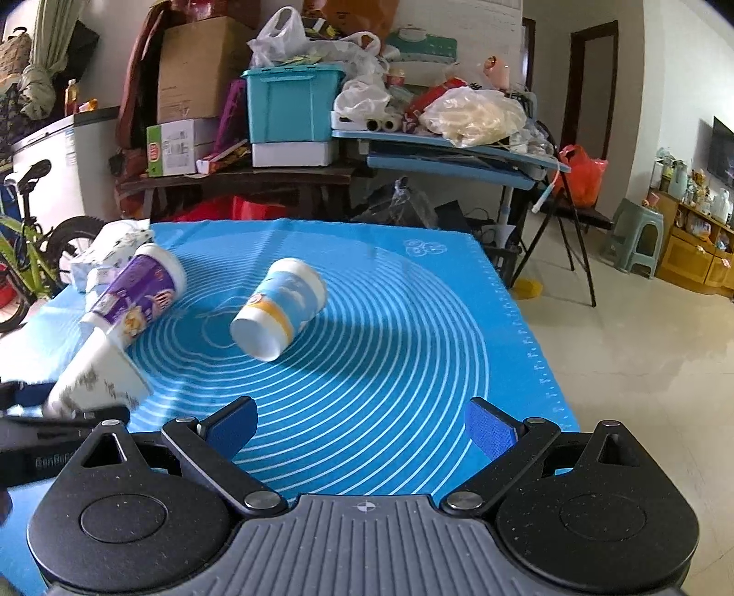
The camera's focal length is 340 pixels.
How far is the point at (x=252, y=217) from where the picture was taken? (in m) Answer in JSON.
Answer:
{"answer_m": 1.066}
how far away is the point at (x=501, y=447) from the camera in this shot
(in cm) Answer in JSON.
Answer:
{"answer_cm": 10.1}
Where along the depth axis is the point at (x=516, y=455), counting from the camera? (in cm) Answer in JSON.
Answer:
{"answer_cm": 7.2}
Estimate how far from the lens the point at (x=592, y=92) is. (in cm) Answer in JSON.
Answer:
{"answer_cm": 205.3}
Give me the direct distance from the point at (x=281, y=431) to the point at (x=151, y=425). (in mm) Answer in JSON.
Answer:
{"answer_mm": 106}
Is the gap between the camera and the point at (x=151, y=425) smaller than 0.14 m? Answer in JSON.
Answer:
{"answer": false}
